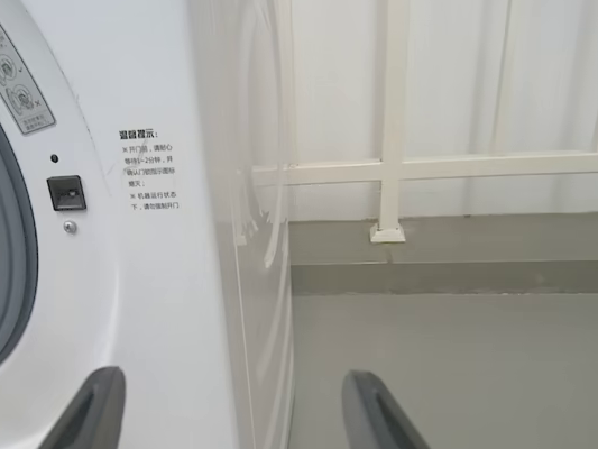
**Which is at less depth: the spot at (208, 258) or the spot at (505, 116)?
a) the spot at (208, 258)
b) the spot at (505, 116)**
a) the spot at (208, 258)

**From where the camera sits, does the spot at (327, 66) lie nearer than the spot at (195, 221)?
a) No
b) Yes**
a) No

**Give me the direct distance from the spot at (423, 28) to the spot at (208, 258).
a) 1404 millimetres
b) 811 millimetres**
b) 811 millimetres

**need distance the spot at (198, 285) to the spot at (195, 221)
a) 41 millimetres
b) 19 millimetres**
a) 41 millimetres

**Identify whichever of the spot at (198, 285) and the spot at (423, 28) lies farther from the camera.
a) the spot at (198, 285)
b) the spot at (423, 28)**
b) the spot at (423, 28)

**The spot at (559, 109) is how far from the camera?
a) 161 millimetres
b) 563 millimetres
c) 301 millimetres
d) 1054 millimetres**
d) 1054 millimetres

